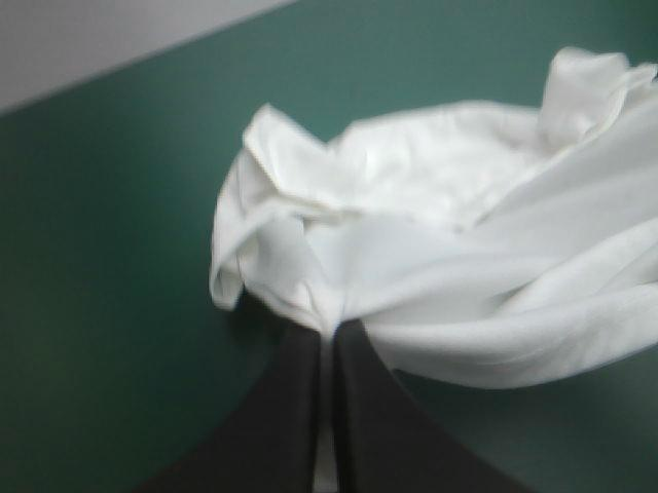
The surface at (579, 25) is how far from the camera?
60.8 cm
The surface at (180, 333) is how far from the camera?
46.8 cm
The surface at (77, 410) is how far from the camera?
44.2 cm
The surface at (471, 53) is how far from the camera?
59.9 cm
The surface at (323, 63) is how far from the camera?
60.5 cm
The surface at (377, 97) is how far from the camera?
57.9 cm
